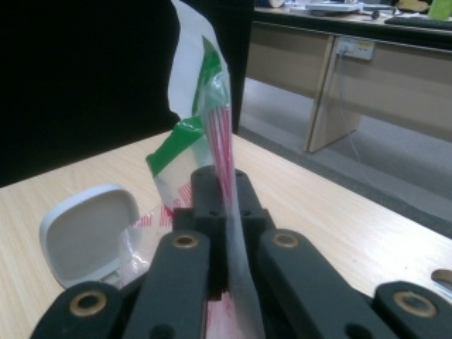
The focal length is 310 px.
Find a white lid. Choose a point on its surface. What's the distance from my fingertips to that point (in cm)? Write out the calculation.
Where the fingertips would meet: pixel (211, 187), depth: about 11.2 cm
White lid: pixel (85, 222), depth: about 21.9 cm
Ahead = object depth - fingertip depth = 21.9 - 11.2 = 10.7 cm
Right of the fingertips: about -8.2 cm
Down from the fingertips: about 3.2 cm
Straight-line distance = sqrt(ahead^2 + right^2 + down^2) = sqrt(10.7^2 + (-8.2)^2 + 3.2^2) = 13.9 cm
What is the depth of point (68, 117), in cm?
89.6
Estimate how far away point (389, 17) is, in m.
1.45
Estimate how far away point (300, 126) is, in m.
2.10
